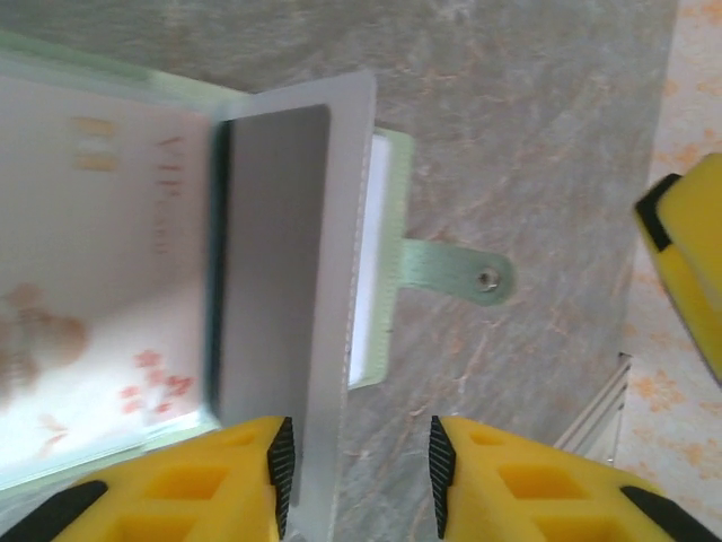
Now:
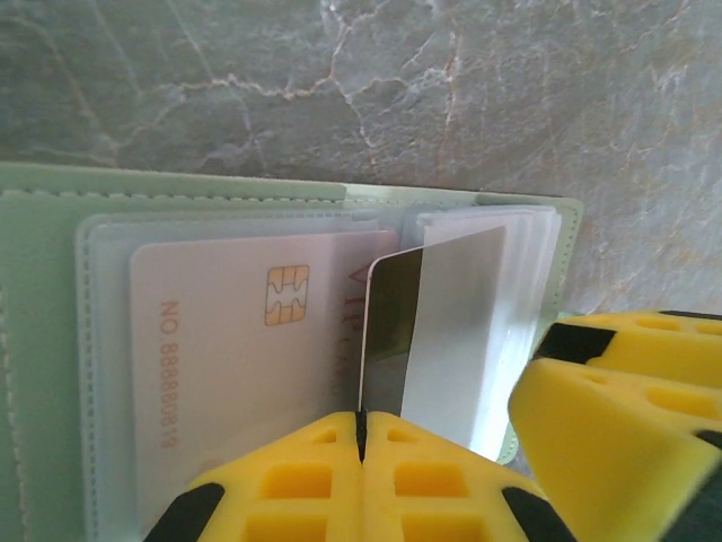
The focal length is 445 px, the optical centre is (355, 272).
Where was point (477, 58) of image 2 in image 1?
out of view
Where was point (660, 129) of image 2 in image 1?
[460, 58]
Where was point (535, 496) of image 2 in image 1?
on the gripper
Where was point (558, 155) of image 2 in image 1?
[333, 71]
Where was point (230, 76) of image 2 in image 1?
out of view
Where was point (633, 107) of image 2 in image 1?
[417, 33]
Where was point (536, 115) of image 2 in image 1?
[288, 29]
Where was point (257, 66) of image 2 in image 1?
out of view
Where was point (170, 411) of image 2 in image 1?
out of view
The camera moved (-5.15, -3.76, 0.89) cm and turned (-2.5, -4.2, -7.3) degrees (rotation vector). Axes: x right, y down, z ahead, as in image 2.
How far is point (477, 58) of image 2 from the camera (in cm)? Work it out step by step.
Match in image 1: out of view, so can't triangulate
Depth ≈ 10.3 cm
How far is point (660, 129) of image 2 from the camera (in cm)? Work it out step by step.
Match in image 1: (460, 58)
Lens distortion: small
Without the rotation = (460, 58) rotated by (2.5, 4.2, 7.3) degrees = (527, 46)
Disparity in x = 527 − 660 = -133 px
Pixels from centre = 527 − 355 = 172 px
Depth = (focal length × move right − pixels from centre × move ahead) / disparity = (445 × (-5.15) − 172 × 0.89) / (-133) = (-2291.75 − 153.08) / (-133) = -2444.83 / (-133) = 18.4 cm
